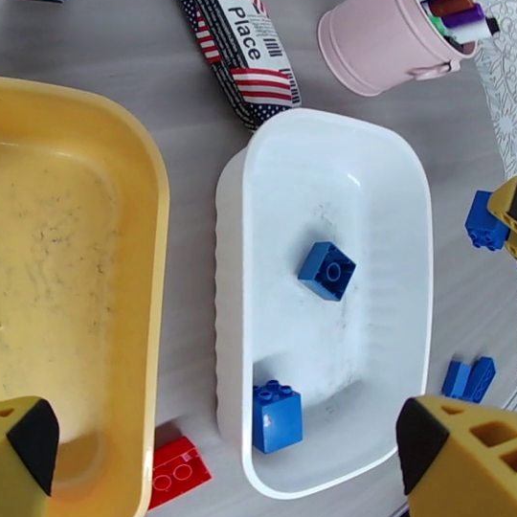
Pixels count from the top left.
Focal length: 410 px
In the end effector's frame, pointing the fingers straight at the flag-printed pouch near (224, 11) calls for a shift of 5 mm to the right and 108 mm up.
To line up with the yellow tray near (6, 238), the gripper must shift left.
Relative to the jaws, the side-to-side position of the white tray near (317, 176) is 78 mm to the right.
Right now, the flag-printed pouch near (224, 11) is 251 mm from the gripper tips.
